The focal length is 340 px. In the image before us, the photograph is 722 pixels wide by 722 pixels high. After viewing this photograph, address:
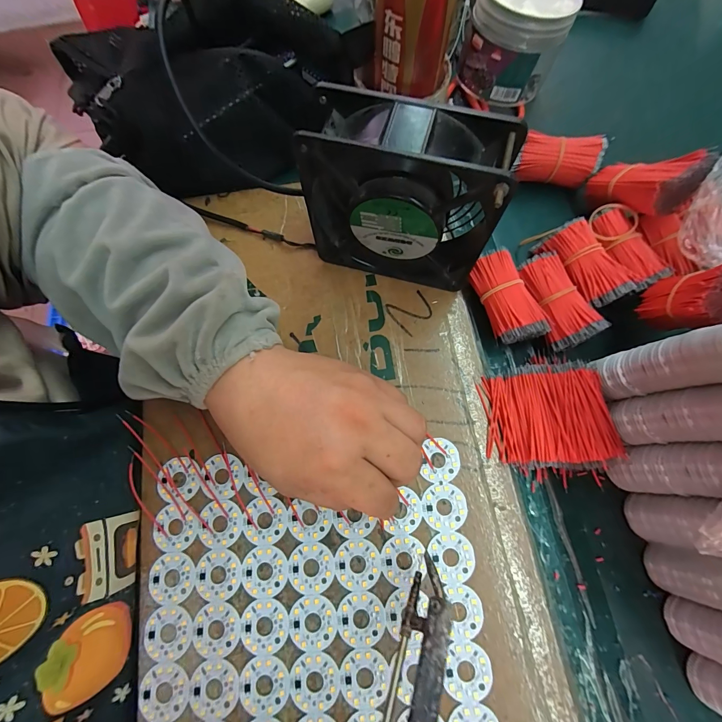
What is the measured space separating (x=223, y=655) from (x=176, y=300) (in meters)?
0.220

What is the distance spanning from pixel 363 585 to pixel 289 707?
78mm

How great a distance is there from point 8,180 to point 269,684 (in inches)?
13.22

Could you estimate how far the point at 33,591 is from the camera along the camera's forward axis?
16.8 cm

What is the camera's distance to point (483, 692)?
0.680 ft

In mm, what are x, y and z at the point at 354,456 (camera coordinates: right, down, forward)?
(-3, 48, 171)

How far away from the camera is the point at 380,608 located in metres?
0.220

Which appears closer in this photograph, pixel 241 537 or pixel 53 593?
pixel 53 593

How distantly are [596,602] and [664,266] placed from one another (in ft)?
0.778

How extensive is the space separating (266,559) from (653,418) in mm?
260

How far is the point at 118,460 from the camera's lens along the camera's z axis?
0.759 ft

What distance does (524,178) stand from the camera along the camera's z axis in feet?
0.978

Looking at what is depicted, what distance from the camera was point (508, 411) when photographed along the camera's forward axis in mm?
246

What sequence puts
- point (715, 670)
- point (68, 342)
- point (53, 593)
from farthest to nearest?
point (68, 342) > point (715, 670) > point (53, 593)

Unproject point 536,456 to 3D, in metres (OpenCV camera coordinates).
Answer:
(0.118, 0.064, 0.232)

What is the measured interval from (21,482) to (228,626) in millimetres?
147

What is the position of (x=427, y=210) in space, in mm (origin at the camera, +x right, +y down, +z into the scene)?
(40, -90, 203)

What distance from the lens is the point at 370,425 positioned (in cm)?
17.8

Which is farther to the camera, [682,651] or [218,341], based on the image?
[682,651]

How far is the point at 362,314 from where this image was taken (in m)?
0.276

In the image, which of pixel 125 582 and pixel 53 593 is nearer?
pixel 53 593

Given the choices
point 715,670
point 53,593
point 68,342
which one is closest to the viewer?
point 53,593

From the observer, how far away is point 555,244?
10.49 inches
